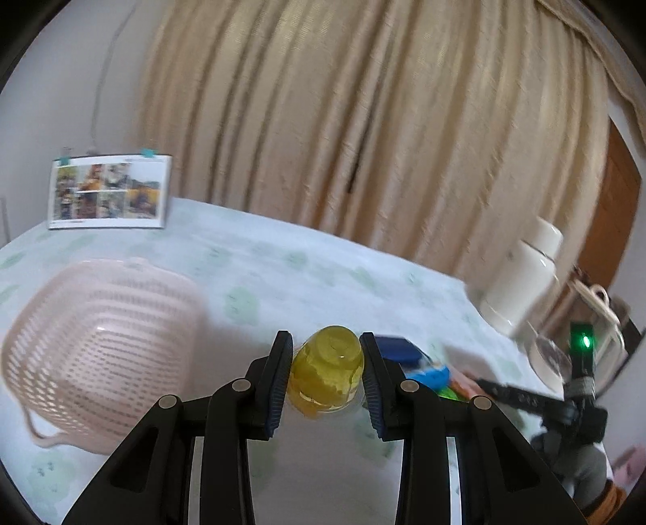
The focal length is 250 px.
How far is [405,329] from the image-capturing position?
0.346 m

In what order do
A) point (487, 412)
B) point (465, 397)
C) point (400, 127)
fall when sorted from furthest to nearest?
1. point (400, 127)
2. point (465, 397)
3. point (487, 412)

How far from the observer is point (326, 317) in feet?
1.060

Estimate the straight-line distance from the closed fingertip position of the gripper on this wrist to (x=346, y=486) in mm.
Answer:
131

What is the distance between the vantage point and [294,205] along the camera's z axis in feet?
3.057

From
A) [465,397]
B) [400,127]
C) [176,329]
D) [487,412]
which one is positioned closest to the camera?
[487,412]

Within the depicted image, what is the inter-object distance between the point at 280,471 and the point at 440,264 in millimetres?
1056

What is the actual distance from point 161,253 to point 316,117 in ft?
2.457

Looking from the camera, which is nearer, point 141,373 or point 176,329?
point 141,373

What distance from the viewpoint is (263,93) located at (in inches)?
26.71

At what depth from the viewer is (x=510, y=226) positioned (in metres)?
0.859

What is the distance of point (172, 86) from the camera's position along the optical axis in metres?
0.691

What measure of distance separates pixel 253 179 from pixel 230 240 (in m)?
0.498

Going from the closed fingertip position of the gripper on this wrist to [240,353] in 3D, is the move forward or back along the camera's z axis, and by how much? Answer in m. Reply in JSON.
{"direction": "forward", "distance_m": 0.101}

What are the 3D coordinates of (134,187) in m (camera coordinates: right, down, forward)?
(-0.356, -0.162, 0.347)

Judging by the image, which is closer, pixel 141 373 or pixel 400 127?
pixel 141 373

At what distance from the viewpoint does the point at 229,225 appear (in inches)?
18.34

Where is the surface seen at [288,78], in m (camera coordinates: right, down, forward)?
(-0.119, -0.660, 0.645)

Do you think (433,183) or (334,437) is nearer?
(334,437)

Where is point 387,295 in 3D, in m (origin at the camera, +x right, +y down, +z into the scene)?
(0.110, 0.036, 0.421)

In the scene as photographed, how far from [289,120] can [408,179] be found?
0.503m

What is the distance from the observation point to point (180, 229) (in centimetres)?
41.6

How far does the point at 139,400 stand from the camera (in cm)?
14.5

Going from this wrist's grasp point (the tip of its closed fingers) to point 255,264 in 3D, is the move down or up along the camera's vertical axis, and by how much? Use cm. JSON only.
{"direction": "up", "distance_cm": 5.0}

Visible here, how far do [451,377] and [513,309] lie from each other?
288 millimetres

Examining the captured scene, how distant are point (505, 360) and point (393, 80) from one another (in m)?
0.912

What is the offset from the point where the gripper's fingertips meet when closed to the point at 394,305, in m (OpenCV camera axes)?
(0.115, 0.017, 0.265)
